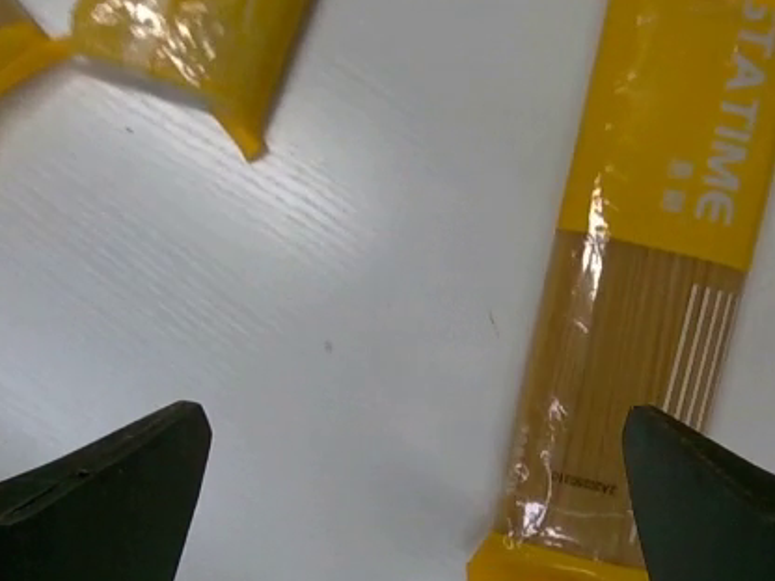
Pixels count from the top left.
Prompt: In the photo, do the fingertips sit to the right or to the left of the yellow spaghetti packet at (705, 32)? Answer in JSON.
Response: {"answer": "left"}

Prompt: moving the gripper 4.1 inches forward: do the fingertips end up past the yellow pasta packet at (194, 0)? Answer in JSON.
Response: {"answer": false}

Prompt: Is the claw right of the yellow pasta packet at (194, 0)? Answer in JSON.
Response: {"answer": true}

